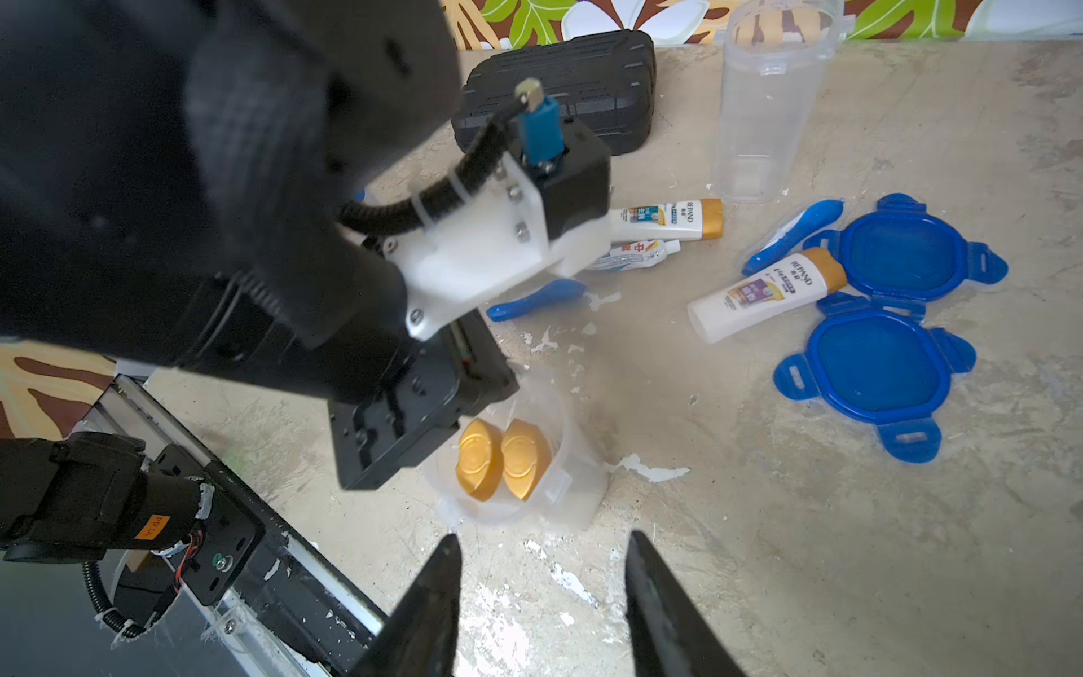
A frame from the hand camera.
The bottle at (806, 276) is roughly 3.5 cm across.
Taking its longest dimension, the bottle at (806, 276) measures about 12.4 cm.
